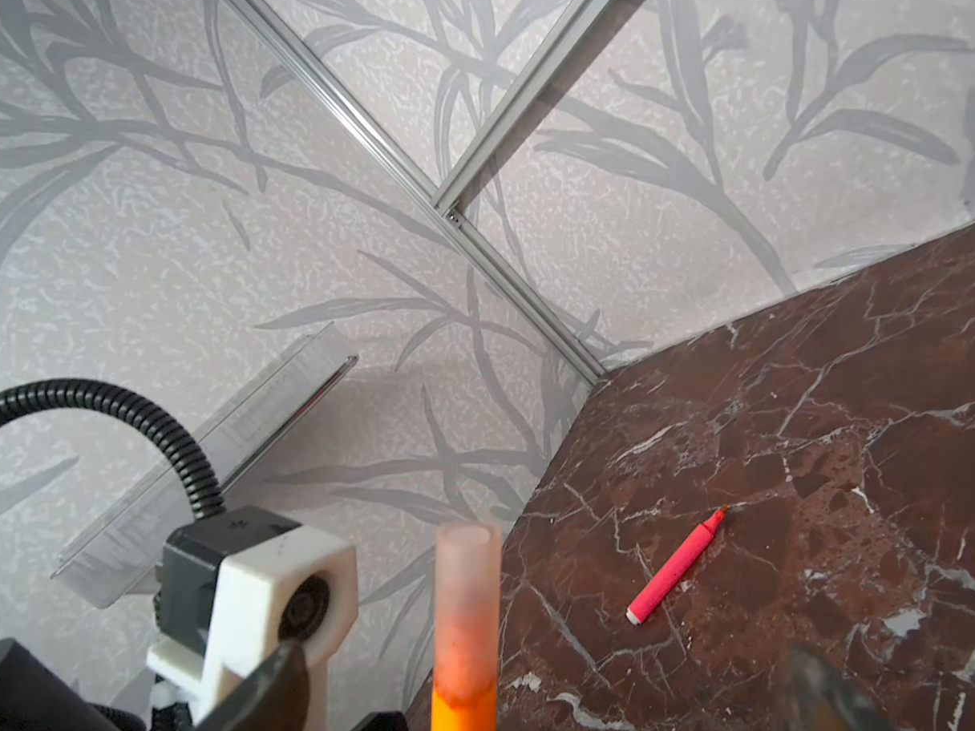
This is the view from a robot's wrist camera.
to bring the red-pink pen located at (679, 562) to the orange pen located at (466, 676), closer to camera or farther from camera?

Closer

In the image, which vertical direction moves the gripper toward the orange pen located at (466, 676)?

Down

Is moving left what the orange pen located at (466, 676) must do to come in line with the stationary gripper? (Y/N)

N

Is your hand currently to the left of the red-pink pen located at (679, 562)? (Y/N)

Y

